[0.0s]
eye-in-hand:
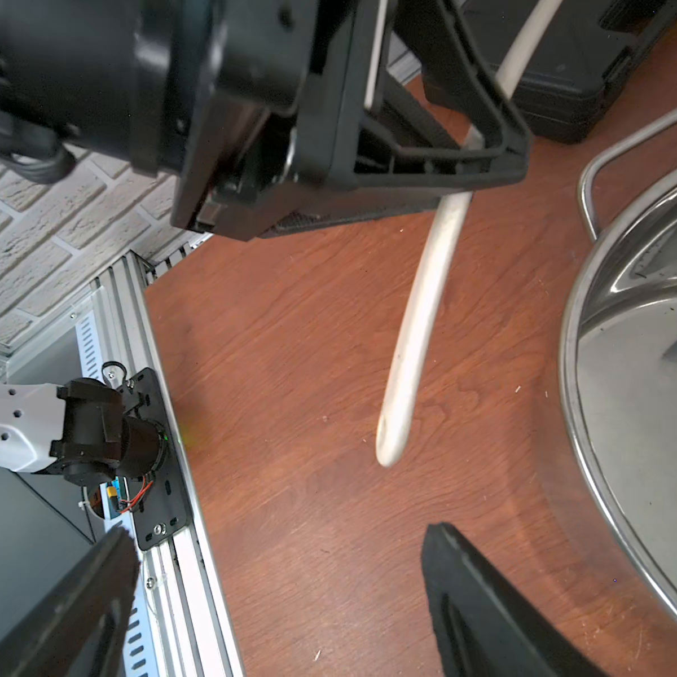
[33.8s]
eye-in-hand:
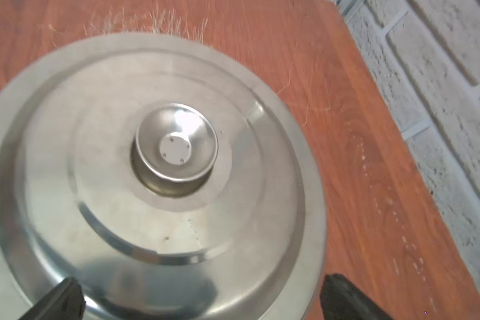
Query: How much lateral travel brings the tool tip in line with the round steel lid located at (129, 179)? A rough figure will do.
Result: left 5 cm
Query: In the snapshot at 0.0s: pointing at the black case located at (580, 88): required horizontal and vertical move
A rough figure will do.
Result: right 27 cm; up 12 cm
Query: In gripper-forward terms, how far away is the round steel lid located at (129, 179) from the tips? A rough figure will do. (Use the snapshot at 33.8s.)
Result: approx. 7 cm
